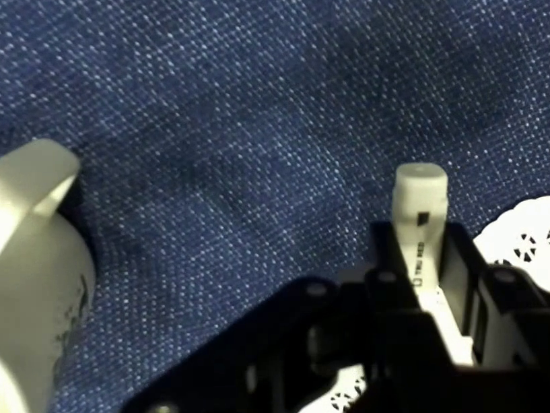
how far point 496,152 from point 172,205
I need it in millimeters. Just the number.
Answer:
150
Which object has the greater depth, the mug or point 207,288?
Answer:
point 207,288
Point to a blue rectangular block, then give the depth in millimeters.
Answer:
no blue rectangular block visible
